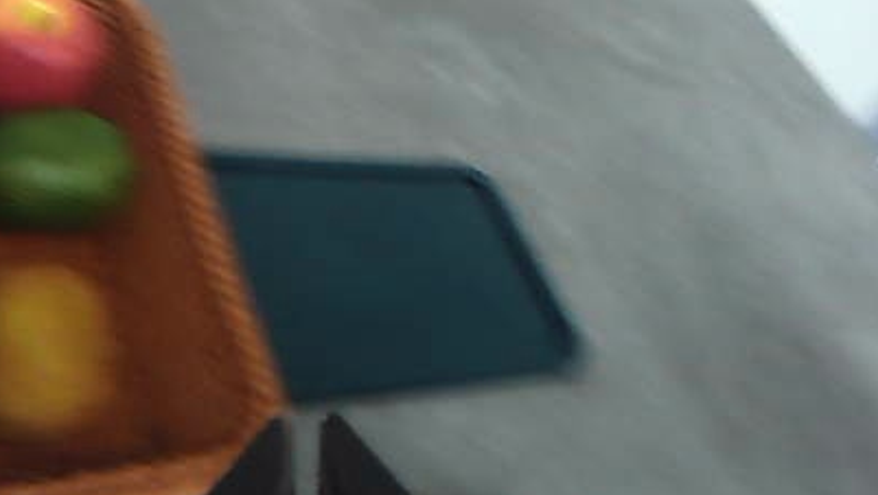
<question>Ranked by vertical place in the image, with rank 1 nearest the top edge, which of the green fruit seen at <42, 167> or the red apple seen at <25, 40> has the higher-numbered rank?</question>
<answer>the green fruit</answer>
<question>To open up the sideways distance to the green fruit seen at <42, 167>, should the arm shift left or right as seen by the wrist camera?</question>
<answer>right</answer>
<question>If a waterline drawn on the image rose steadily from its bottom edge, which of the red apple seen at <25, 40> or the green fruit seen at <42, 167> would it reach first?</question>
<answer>the green fruit</answer>
